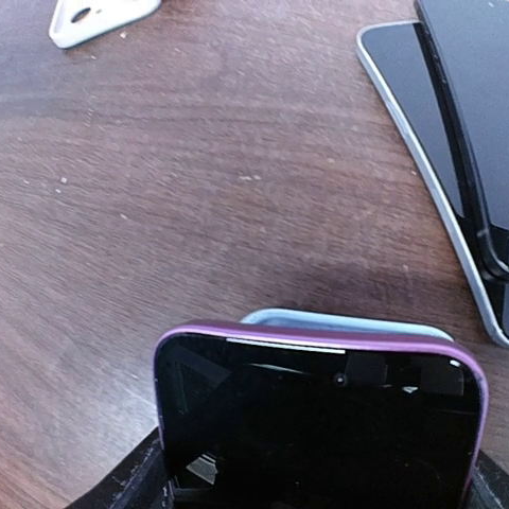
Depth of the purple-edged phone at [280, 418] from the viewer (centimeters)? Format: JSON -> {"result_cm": 7.4}
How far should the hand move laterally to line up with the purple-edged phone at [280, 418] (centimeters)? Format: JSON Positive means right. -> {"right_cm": -0.6}
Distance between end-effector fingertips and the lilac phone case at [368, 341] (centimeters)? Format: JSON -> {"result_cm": 4.4}
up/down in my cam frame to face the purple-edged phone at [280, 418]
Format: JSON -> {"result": "up"}
